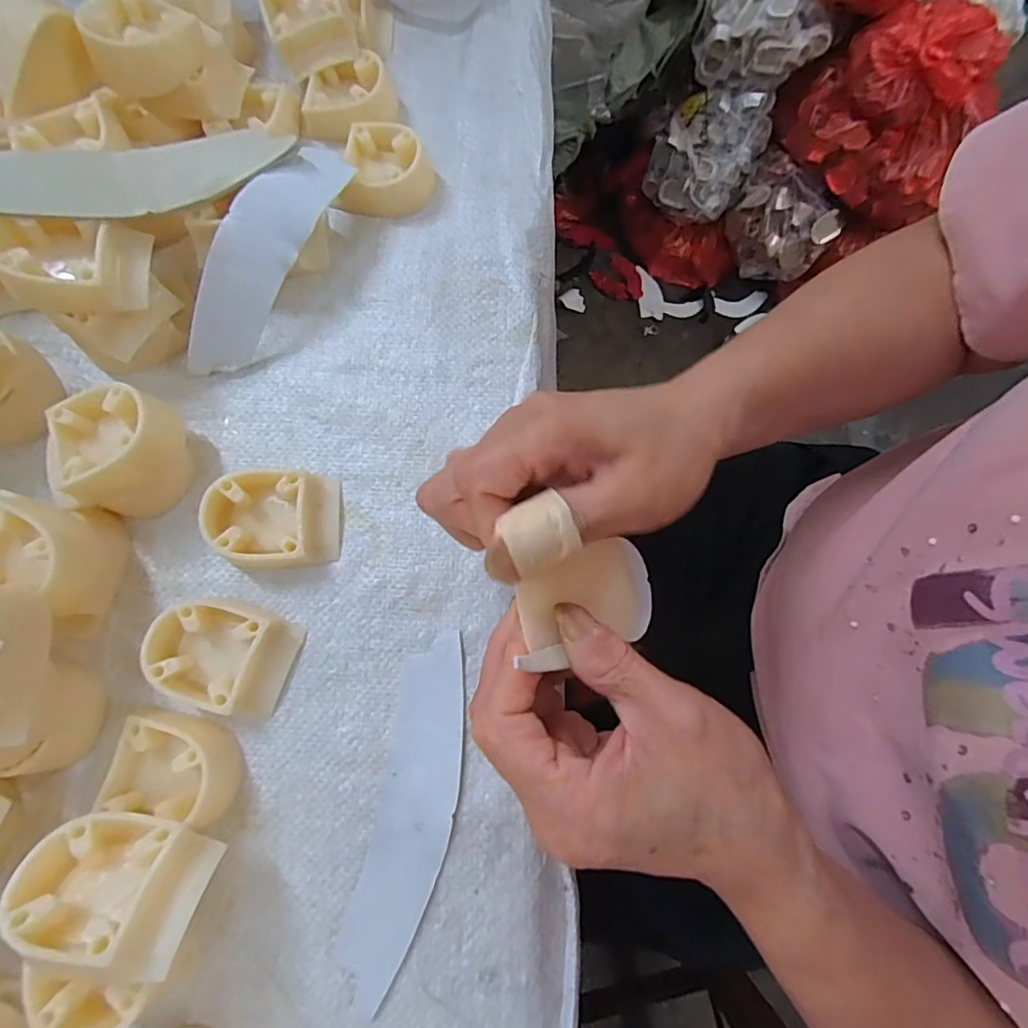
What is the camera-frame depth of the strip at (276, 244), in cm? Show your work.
Opposite edges: (319, 145), (193, 373)
Physical size across the line of sight ≈ 13.9 cm
Size in the image = sqrt((319 - 193)^2 + (373 - 145)^2) = 260 px
Focal length ≈ 540 px
Distance = focal length * physical size / size in the image = 540 * 13.9 / 260 = 28.9 cm
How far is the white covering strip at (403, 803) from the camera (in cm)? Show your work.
Opposite edges: (457, 631), (361, 1016)
Physical size across the line of sight ≈ 18.1 cm
Size in the image = sqrt((457 - 361)^2 + (1016 - 631)^2) = 397 px
Distance = focal length * physical size / size in the image = 540 * 18.1 / 397 = 24.6 cm
